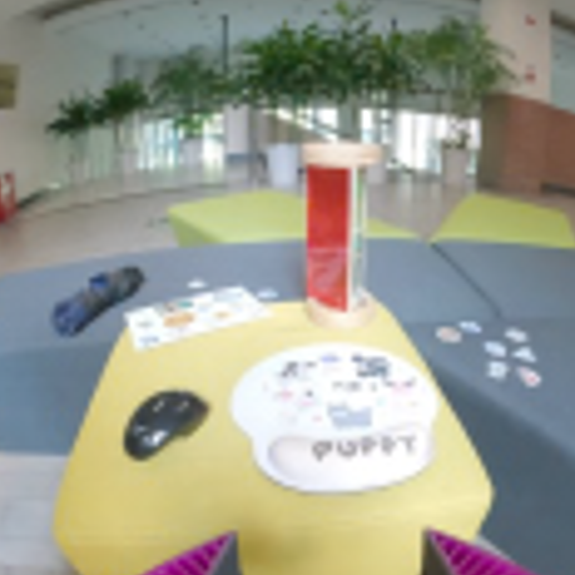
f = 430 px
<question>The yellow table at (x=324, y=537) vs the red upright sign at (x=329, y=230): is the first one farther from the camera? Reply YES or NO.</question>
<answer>NO</answer>
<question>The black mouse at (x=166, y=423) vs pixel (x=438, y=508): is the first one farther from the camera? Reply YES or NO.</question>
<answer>YES</answer>
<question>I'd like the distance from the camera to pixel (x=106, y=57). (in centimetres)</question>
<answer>611.0 cm</answer>
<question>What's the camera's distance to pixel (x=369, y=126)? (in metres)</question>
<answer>5.041 m</answer>
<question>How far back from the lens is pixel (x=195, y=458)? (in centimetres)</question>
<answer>38.8 cm</answer>
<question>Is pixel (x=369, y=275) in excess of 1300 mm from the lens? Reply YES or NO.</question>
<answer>NO</answer>
